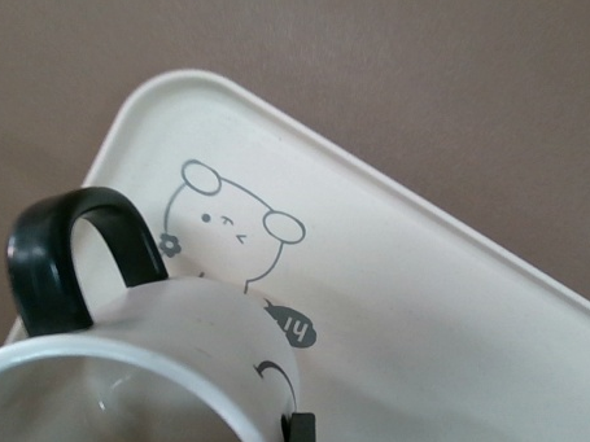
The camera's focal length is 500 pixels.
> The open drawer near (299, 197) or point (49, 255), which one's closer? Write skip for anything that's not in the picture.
skip
> Do you have the cup in sight?
yes
